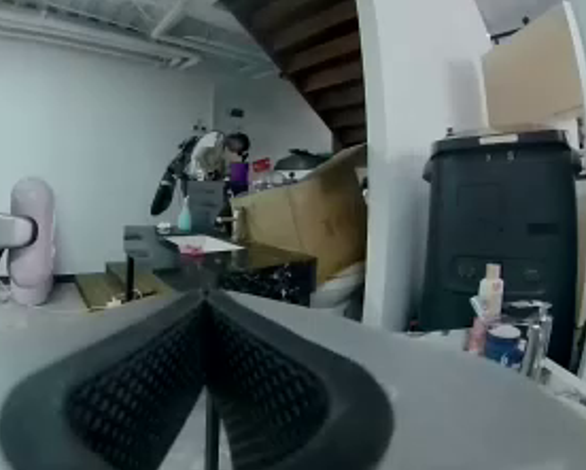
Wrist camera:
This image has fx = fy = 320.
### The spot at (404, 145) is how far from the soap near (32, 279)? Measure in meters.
1.488

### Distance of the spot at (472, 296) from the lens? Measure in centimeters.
119.5

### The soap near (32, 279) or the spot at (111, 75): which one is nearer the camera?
soap near (32, 279)

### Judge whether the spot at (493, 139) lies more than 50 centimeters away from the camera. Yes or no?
yes

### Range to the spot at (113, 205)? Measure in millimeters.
3043

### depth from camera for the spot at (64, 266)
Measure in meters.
2.798

